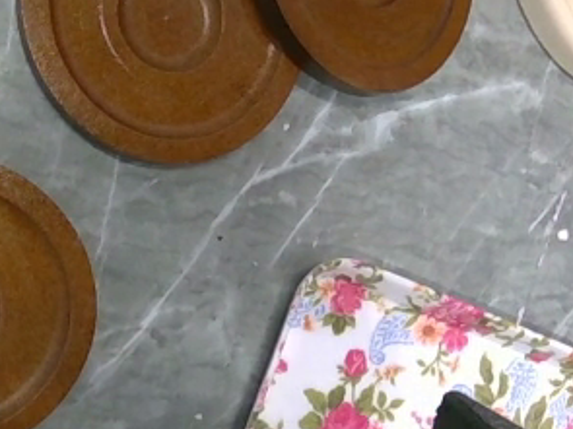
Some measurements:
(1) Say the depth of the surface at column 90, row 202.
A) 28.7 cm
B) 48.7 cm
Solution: A
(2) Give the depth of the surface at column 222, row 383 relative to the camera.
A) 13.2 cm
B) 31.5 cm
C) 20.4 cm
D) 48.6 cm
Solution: B
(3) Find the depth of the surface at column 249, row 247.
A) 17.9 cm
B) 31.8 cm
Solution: B
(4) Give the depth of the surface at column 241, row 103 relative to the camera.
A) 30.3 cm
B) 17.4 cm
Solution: A
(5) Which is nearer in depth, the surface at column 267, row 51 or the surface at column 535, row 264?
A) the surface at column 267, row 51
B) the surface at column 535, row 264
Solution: A
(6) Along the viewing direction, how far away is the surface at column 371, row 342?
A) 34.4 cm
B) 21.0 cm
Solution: A
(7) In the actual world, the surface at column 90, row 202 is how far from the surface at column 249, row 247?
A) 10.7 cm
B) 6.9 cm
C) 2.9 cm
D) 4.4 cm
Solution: B
